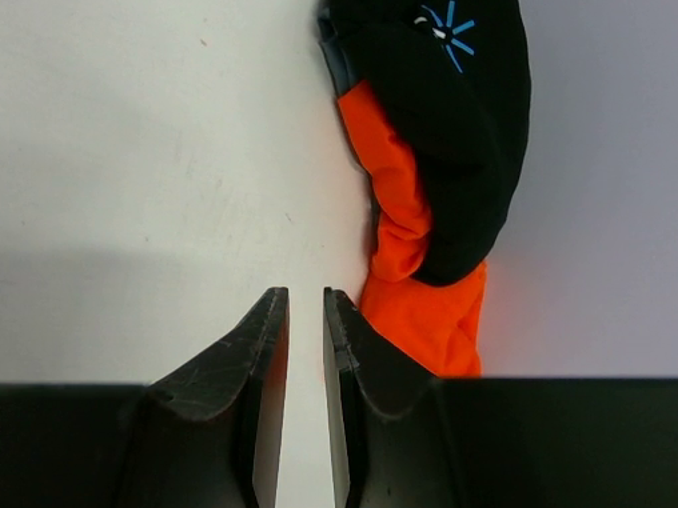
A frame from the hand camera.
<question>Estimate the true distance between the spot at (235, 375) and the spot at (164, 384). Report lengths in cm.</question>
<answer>1.1 centimeters</answer>
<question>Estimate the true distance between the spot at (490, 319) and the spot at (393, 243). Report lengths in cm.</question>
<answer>16.5 centimeters</answer>
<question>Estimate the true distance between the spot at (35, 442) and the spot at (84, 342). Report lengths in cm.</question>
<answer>21.7 centimeters</answer>
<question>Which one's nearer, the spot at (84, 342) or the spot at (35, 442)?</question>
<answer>The spot at (35, 442)</answer>
